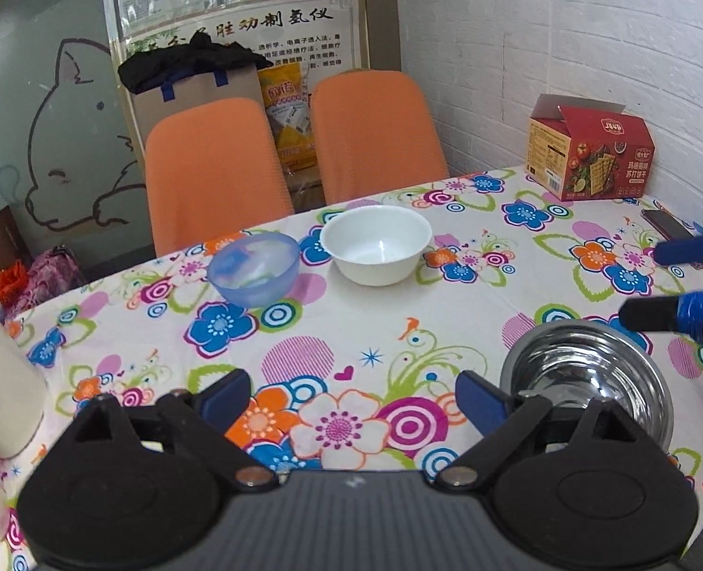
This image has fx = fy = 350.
The spot at pixel (502, 56) lies at roughly 0.694 meters from the camera.
The spot at pixel (544, 82) sits 0.612 meters from the camera.
The distance from the camera to the spot at pixel (102, 184) minus the distance to the spot at pixel (392, 423) comes out to 0.847 meters.
From the viewpoint of this photo, the spot at pixel (440, 338) is 0.292 meters away.
The z-distance from the camera to the spot at pixel (242, 220) is 0.814 meters.
The spot at pixel (358, 135) has a depth from the camera of 0.856 meters.
The Euclidean distance from the spot at pixel (544, 82) to the spot at pixel (358, 135) measures 0.495 meters.
